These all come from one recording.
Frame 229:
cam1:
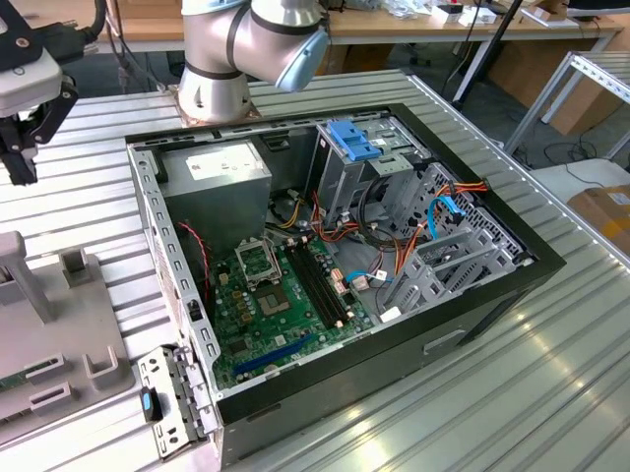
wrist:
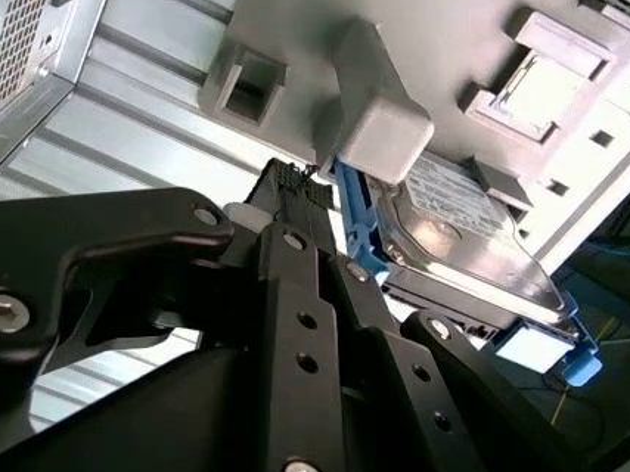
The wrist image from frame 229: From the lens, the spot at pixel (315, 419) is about 7 centimetres away.
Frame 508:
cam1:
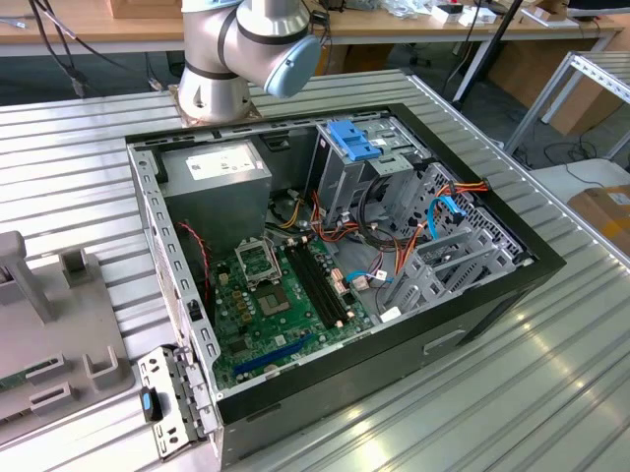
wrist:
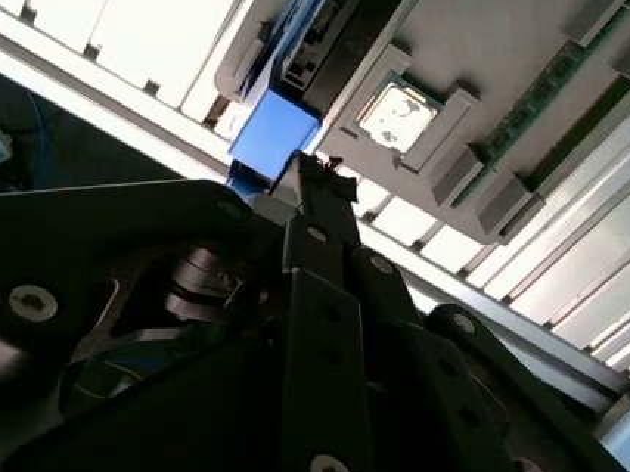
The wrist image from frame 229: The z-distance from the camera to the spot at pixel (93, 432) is 6 centimetres.
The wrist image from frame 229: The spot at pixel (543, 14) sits 32 centimetres from the camera.
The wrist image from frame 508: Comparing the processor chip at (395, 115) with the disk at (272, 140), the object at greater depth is the processor chip.
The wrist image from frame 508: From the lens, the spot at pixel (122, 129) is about 35 centimetres away.
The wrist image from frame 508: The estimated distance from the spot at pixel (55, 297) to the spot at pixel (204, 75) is 28 centimetres.
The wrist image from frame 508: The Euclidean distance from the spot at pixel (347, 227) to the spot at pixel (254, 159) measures 6 centimetres.
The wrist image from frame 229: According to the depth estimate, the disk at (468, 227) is 29 centimetres from the camera.
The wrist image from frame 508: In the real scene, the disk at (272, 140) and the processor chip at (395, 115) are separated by 15 centimetres, point to point.
